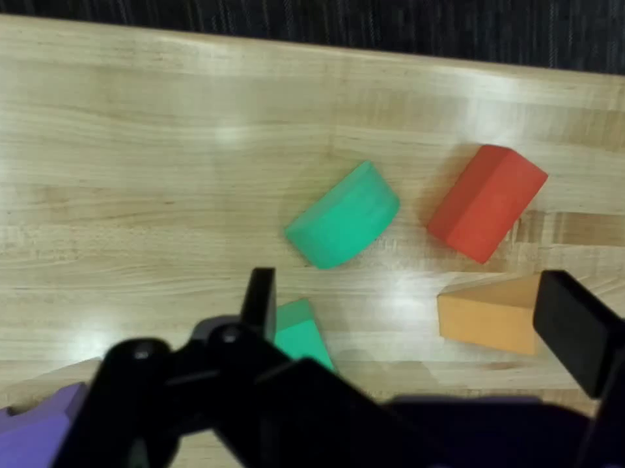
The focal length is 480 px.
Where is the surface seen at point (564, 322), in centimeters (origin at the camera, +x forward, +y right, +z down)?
(14.2, 7.5, 2.6)

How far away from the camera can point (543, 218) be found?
37.3 cm

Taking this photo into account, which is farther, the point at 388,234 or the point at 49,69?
the point at 388,234

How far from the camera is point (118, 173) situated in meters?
0.33

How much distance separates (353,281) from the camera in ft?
1.21

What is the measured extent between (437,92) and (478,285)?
6.13 inches

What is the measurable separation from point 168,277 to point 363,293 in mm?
148

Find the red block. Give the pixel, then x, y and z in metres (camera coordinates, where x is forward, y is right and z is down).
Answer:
(487, 205), at (0.321, 0.119, -0.019)

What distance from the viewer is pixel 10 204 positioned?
0.33 m

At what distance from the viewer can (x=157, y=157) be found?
1.078 ft

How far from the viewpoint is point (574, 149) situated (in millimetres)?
360

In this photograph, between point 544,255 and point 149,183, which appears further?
point 544,255

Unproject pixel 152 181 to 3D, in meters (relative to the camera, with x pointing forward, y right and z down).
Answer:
(0.332, -0.111, -0.037)

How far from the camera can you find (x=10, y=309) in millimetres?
344

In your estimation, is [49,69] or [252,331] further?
[49,69]

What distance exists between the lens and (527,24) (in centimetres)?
132.1

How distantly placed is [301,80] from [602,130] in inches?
9.08

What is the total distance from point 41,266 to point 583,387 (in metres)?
0.34
